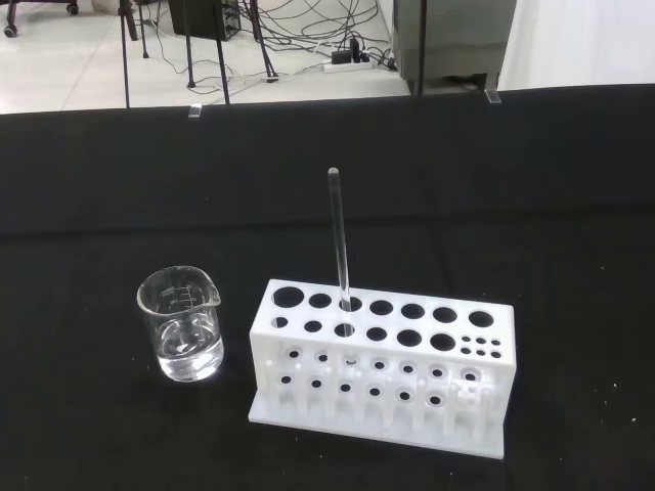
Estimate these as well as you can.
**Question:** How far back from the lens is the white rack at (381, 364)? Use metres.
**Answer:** 0.53

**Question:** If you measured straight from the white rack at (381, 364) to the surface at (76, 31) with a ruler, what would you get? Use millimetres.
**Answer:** 3264

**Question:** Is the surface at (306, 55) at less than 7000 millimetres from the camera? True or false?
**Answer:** True

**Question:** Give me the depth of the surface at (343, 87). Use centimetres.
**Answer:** 271

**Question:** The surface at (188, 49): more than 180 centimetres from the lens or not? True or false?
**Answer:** True

